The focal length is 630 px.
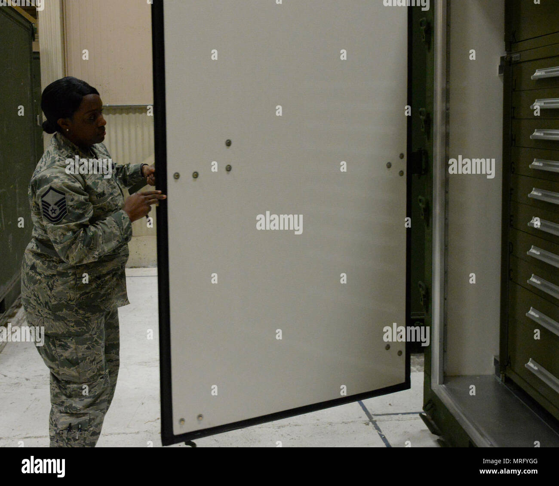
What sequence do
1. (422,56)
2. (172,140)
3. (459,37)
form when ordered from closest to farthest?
(172,140)
(459,37)
(422,56)

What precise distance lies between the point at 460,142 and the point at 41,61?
16.2 ft

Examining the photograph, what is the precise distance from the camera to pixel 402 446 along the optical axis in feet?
10.2

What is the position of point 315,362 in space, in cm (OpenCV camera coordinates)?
(16, 53, 280)

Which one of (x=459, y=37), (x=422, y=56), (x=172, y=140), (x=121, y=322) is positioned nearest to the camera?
(x=172, y=140)

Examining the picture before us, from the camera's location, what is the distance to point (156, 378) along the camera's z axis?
4.11 m

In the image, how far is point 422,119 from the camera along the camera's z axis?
3.03 meters

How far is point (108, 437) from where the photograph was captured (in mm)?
3266

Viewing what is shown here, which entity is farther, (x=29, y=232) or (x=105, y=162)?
(x=29, y=232)

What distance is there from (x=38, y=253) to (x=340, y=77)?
143cm

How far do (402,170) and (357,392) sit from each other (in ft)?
3.39

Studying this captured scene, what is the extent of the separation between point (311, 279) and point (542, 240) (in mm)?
1016

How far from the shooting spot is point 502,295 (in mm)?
3121

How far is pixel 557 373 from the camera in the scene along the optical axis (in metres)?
2.66

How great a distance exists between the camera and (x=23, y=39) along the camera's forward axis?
5824 millimetres

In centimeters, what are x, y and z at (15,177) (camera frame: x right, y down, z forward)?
(-227, -56, 545)

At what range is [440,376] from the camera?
3078mm

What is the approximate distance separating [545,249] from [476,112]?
733 mm

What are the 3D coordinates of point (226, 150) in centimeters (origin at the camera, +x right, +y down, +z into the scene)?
(-21, -37, 252)

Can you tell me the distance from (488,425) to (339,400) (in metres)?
0.65

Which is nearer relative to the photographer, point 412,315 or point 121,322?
point 412,315

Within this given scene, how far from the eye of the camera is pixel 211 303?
2576 millimetres
